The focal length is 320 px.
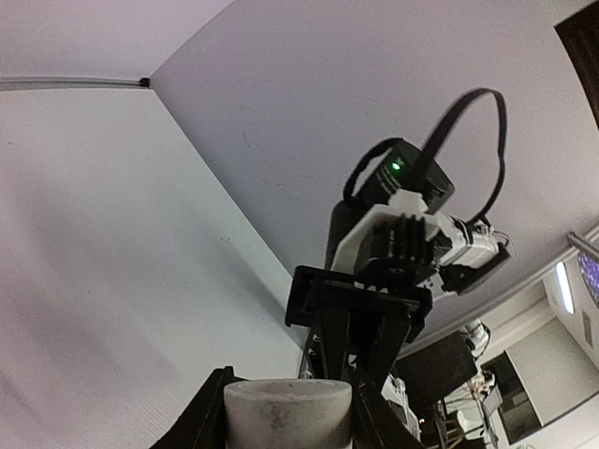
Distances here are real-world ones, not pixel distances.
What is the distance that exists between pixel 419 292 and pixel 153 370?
1.039 feet

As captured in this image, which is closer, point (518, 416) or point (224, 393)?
point (224, 393)

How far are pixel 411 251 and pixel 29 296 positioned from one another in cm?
35.0

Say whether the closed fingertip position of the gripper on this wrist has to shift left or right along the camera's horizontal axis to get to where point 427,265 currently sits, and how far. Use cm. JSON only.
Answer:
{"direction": "right", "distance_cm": 6.4}

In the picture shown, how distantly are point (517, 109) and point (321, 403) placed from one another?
2.695 ft

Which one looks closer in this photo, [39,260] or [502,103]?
[39,260]

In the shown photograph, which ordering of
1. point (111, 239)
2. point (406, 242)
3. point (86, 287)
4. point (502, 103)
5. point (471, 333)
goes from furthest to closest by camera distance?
point (471, 333) → point (502, 103) → point (111, 239) → point (86, 287) → point (406, 242)

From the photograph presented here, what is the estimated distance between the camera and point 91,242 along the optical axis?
0.356 metres

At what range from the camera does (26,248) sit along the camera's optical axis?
0.269 metres

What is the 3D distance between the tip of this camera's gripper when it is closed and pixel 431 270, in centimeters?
9.2

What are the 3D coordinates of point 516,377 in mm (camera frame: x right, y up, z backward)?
(3742, -2645, -3942)

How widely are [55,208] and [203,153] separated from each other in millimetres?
470

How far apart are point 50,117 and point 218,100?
1.380 ft

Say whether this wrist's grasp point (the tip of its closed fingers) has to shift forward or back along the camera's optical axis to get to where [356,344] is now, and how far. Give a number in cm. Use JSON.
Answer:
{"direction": "forward", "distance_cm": 9.7}

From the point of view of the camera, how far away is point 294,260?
2.704 feet

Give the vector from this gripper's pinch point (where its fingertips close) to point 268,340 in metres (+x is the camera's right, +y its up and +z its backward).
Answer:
(-0.045, -0.179, -0.478)

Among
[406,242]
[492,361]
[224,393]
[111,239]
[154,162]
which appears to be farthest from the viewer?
[492,361]

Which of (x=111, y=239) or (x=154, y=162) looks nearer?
(x=111, y=239)

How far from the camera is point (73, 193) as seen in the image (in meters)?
0.367

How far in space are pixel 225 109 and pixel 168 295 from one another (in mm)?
482

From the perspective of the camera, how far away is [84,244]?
34.6 cm

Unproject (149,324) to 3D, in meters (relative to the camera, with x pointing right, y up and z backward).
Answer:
(-0.185, -0.137, -0.371)

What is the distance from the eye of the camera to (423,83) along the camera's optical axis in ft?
2.095

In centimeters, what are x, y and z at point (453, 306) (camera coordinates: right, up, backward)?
(45.4, -24.6, -79.4)

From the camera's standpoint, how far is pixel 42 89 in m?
0.383

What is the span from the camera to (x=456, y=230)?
358 mm

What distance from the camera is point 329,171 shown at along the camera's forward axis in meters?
0.746
